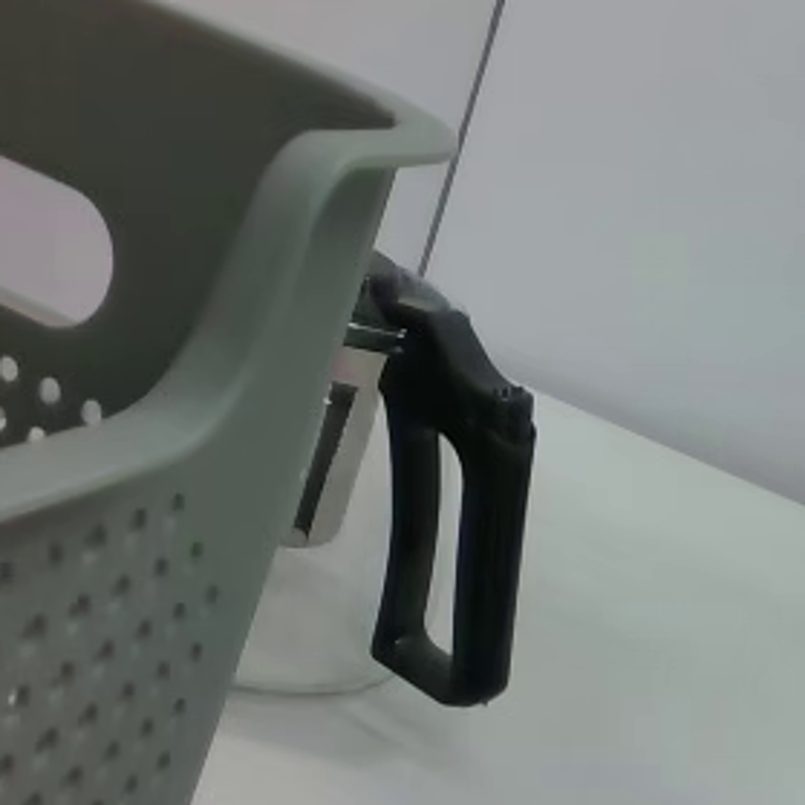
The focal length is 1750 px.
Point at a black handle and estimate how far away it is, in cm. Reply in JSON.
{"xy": [442, 385], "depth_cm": 47.0}
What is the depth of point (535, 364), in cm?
90.4
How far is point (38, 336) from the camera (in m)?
0.330
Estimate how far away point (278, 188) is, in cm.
22.7
